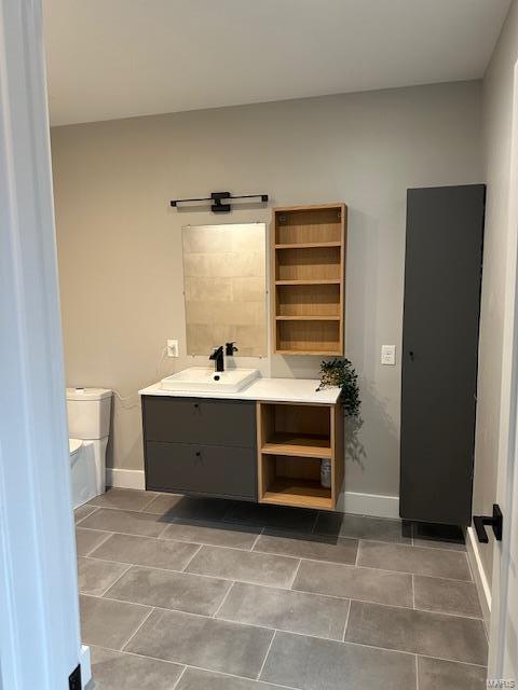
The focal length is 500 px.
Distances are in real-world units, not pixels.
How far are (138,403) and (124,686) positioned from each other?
2.08 m

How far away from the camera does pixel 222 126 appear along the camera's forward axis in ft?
11.0

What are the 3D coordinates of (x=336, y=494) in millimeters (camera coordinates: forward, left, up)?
(2971, -460, -891)

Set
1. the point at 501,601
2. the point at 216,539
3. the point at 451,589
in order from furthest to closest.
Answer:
the point at 216,539
the point at 451,589
the point at 501,601

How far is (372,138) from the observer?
310 cm

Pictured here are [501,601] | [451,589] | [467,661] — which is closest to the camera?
[501,601]

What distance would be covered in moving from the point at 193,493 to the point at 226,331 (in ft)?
3.65

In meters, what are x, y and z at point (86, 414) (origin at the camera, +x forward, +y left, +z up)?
(3.68, 1.27, -0.51)

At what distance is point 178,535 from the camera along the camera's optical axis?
3.13 meters

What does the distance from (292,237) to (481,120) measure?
4.20ft

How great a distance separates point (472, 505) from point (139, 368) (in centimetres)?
242

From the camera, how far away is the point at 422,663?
2055 mm

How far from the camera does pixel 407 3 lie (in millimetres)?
2105

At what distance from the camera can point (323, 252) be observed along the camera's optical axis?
3.25 metres

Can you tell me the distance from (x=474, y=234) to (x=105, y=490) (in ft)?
10.2

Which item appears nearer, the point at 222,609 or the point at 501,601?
the point at 501,601

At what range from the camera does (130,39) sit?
93.9 inches

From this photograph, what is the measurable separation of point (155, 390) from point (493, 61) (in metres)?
2.61

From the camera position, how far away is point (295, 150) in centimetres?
324

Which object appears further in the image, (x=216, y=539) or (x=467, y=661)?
(x=216, y=539)

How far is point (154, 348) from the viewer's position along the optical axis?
3.69 meters

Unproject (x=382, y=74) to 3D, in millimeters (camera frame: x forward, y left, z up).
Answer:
(2836, -703, 1538)

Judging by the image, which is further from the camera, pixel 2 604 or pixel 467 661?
pixel 467 661
